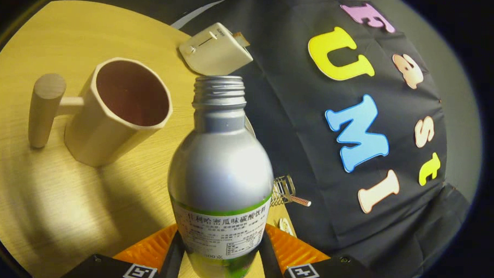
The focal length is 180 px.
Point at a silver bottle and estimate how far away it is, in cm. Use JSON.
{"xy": [220, 169], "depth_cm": 8.0}
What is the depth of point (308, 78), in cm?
64.3
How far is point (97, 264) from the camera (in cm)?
6.1
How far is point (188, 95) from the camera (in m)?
0.42
